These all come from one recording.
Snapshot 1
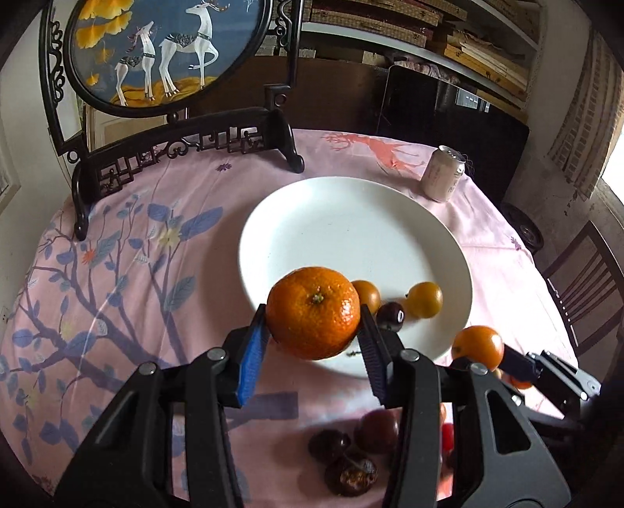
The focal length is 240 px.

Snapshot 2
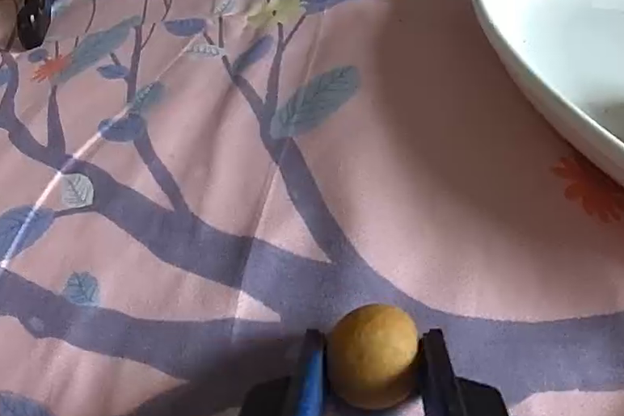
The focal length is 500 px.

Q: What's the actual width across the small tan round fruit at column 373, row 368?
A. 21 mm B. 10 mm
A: A
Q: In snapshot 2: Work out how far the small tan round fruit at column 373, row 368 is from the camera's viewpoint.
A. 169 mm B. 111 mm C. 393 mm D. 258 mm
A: B
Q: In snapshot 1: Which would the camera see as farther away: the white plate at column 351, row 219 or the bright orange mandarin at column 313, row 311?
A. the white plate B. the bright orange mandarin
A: A
